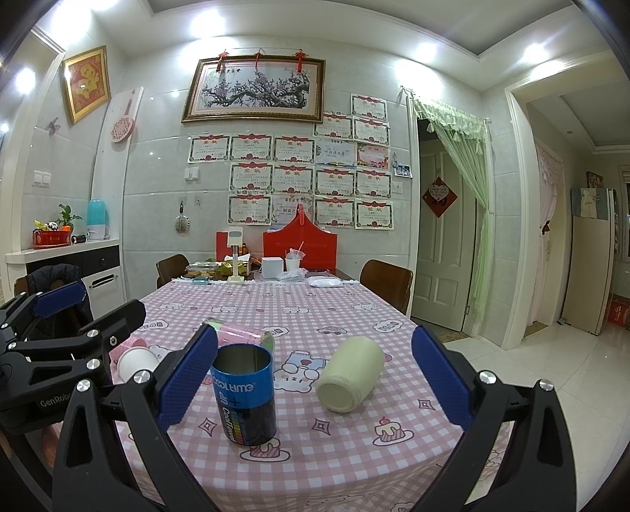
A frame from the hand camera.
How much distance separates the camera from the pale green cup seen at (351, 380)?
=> 0.27 meters
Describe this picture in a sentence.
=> A robot gripper faces a dining table with a pink and white cloth holding a few containers, in a tiled room with framed art and rows of certificates on the wall.
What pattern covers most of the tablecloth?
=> Checks with cartoon and cake prints
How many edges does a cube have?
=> A cube has 12 edges.
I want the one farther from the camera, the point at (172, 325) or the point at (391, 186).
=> the point at (391, 186)
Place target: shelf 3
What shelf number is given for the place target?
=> The place target is shelf 3.
